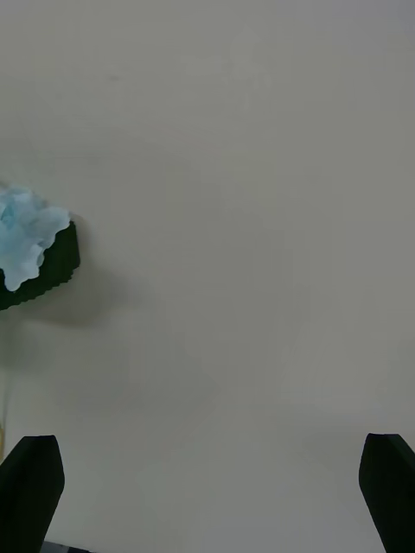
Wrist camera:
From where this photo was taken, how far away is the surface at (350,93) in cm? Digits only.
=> 20.3
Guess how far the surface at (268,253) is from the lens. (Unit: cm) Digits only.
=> 23.6
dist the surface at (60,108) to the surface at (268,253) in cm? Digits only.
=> 18.6
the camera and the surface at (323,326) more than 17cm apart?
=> yep
